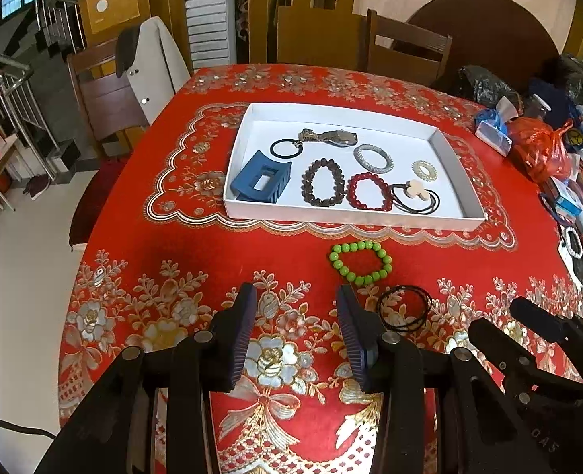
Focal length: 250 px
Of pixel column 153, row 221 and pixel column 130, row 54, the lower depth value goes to pixel column 153, row 221.
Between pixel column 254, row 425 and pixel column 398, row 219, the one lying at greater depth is pixel column 398, row 219.
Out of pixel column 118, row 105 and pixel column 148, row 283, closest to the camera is pixel column 148, row 283.
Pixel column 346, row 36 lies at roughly seventy-two centimetres from the camera.
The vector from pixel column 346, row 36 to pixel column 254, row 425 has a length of one hundred thirteen centimetres.
